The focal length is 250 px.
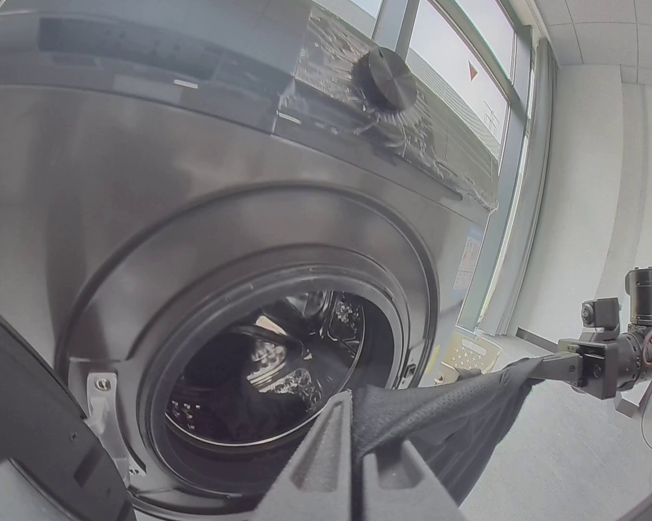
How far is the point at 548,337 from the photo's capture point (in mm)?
1598

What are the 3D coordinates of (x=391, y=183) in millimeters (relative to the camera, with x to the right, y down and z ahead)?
(61, -74, 226)

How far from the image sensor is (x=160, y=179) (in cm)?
13.2

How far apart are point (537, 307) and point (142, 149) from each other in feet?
8.22

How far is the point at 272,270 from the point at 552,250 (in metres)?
2.38

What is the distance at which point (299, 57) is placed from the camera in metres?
0.14

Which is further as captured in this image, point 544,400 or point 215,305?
point 544,400

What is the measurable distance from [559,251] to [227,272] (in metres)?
2.42

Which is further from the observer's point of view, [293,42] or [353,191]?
[353,191]

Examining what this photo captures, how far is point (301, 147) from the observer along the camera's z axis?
0.17 metres

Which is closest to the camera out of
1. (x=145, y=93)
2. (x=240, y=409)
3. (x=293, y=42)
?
(x=145, y=93)

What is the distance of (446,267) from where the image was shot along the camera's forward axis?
32.9 centimetres

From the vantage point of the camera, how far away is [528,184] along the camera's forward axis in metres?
1.57

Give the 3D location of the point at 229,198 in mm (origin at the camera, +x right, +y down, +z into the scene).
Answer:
(-65, -42, 162)

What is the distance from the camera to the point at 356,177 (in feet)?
0.67

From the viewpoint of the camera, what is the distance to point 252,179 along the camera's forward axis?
16.2 centimetres

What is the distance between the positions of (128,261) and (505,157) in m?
2.22

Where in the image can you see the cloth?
[450,412]
